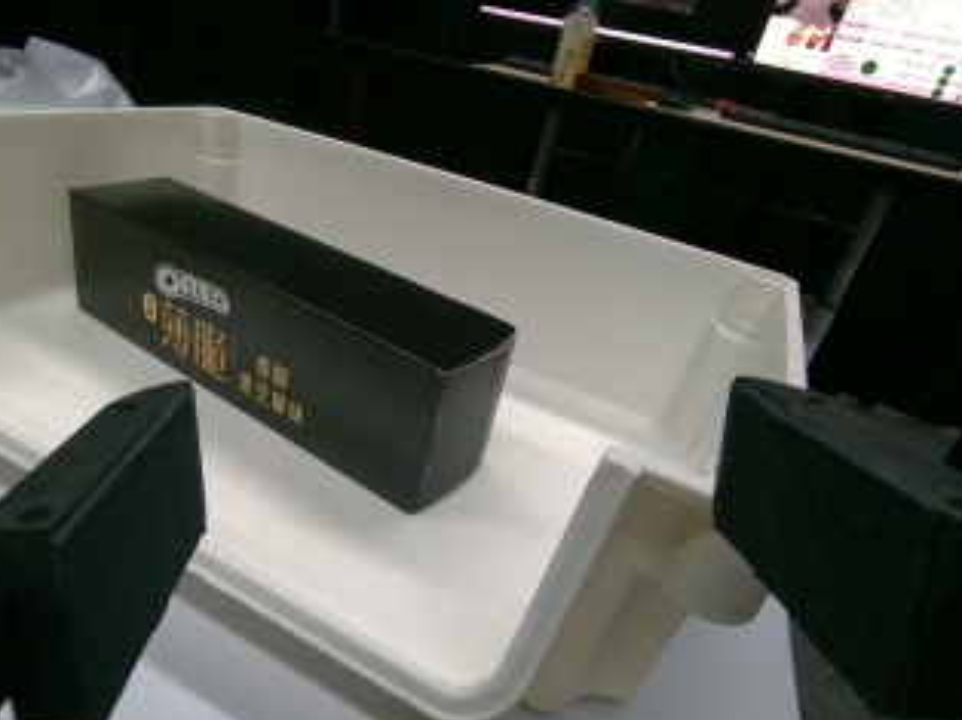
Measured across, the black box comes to 2.8 in.
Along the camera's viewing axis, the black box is 8.1 in out.
